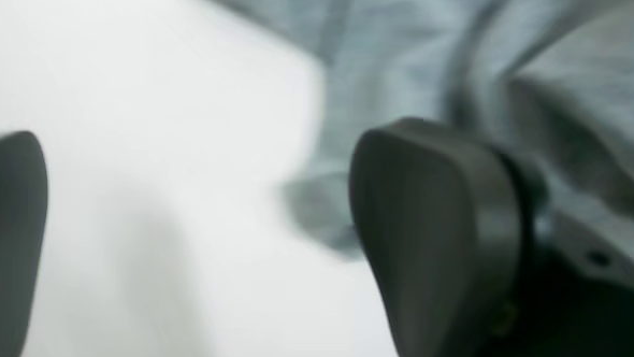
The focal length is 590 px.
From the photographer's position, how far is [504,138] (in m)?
0.245

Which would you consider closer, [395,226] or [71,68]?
[395,226]

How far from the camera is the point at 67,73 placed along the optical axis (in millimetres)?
294

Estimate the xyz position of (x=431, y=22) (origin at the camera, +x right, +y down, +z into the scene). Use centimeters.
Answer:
(5.0, -7.1, 28.0)

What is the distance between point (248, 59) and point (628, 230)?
18.3 cm

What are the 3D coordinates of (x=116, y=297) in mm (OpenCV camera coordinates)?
(-82, 49, 228)

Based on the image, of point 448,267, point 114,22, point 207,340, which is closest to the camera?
point 448,267

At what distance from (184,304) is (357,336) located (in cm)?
6.9

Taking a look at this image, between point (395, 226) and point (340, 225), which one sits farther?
point (340, 225)

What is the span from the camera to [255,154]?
0.270 metres

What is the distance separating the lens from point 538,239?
0.253 ft

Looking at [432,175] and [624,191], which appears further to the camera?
[624,191]

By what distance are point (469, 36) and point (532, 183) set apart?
8.34 inches

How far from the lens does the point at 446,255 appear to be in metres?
0.082

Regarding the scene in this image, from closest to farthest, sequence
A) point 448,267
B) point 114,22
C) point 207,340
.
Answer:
1. point 448,267
2. point 207,340
3. point 114,22

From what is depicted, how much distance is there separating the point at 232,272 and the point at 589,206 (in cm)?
13.6

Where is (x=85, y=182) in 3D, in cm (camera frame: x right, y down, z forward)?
(-10.7, 0.2, 25.8)

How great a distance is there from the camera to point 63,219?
24.6 cm

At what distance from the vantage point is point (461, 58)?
274 millimetres

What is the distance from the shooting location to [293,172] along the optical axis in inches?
10.43

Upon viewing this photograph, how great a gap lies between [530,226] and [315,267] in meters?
0.167

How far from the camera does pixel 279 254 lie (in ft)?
0.796

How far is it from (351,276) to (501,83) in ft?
0.326
